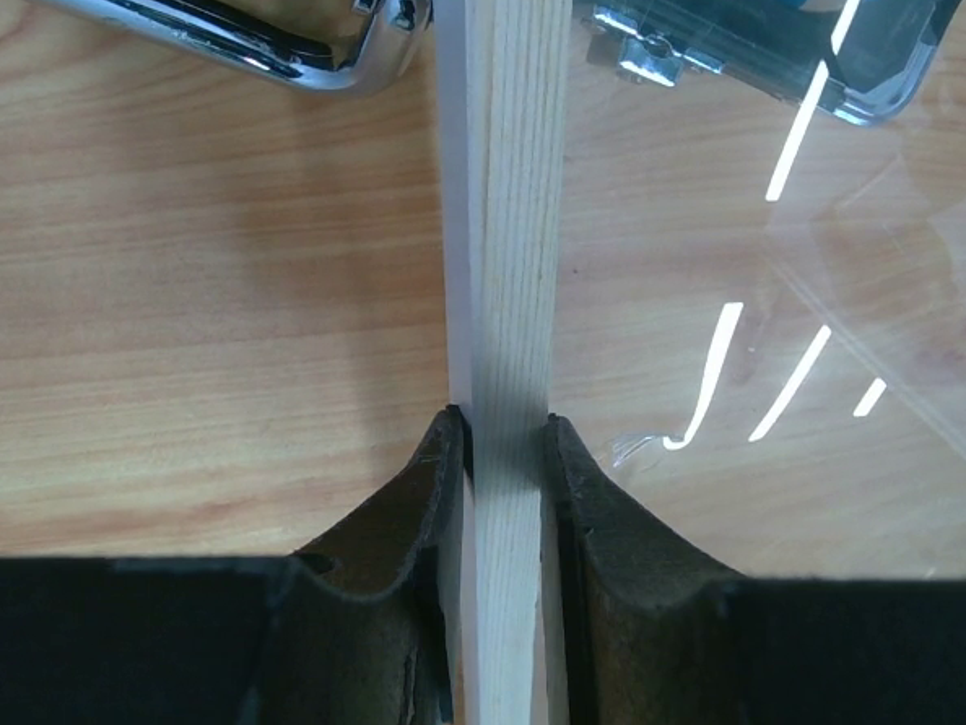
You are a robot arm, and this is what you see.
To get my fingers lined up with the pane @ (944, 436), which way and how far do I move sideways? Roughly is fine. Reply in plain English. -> Estimate: 16 centimeters right.
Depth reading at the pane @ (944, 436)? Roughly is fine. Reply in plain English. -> It's about 26 centimeters away.
